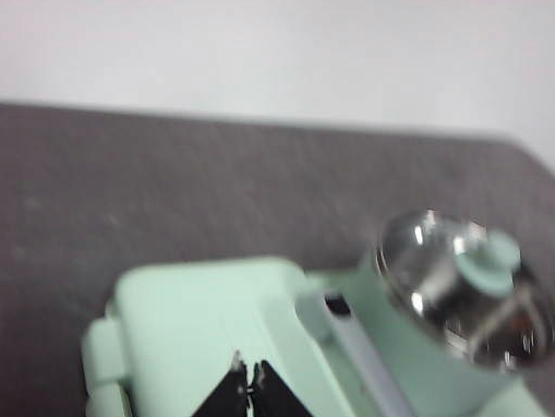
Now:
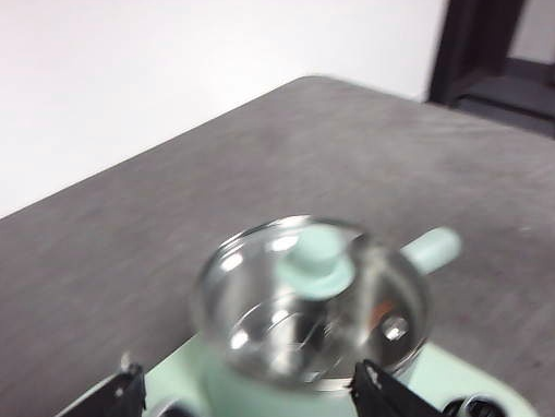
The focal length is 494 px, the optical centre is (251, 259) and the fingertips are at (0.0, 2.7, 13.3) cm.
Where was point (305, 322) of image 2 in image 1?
[450, 298]
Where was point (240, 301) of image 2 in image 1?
[410, 260]
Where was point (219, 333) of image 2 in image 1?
[390, 272]
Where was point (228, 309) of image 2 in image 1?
[397, 262]
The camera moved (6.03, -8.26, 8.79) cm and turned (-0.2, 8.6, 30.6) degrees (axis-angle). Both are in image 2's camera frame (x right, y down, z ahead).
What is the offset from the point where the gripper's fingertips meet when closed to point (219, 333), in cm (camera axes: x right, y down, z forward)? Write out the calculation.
In image 1: (390, 272)
Lens distortion: small
Corrected for the turn = (390, 272) rotated by (0.2, -8.6, -30.6) degrees = (303, 219)
Parallax in y = 219 - 333 = -114 px
Pixels from centre = 219 - 259 = -40 px
Depth = (focal length * move down - pixels from centre * move ahead) / parallax = (494 * (-8.26) - (-40) * 8.79) / (-114) = (-4080.44 - (-351.6)) / (-114) = -3728.84 / (-114) = 32.7 cm
Right of the camera = (x - centre x) * depth / focal length = (219 - 251) * 32.7 / 494 = -2.1 cm
Down from the camera = (y - centre y) * depth / focal length = (333 - 259) * 32.7 / 494 = 4.9 cm
From the fingertips = (right, down, depth) - fingertips = (-2.1, 4.9, 32.7) - (0.0, 2.7, 13.3) = (-2.1, 2.2, 19.4) cm
Would the fingertips close on that exact spot? no
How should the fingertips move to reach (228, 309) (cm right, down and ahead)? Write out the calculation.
In image 1: (397, 262)
Lens distortion: small
Corrected for the turn = (397, 262) rotated by (0.2, -8.6, -30.6) degrees = (304, 207)
Parallax in y = 207 - 309 = -102 px
Pixels from centre = 207 - 259 = -52 px
Depth = (focal length * move down - pixels from centre * move ahead) / parallax = (494 * (-8.26) - (-52) * 8.79) / (-102) = (-4080.44 - (-457.08)) / (-102) = -3623.36 / (-102) = 35.5 cm
Right of the camera = (x - centre x) * depth / focal length = (228 - 251) * 35.5 / 494 = -1.7 cm
Down from the camera = (y - centre y) * depth / focal length = (309 - 259) * 35.5 / 494 = 3.6 cm
From the fingertips = (right, down, depth) - fingertips = (-1.7, 3.6, 35.5) - (0.0, 2.7, 13.3) = (-1.7, 0.9, 22.2) cm
Would the fingertips close on that exact spot? no
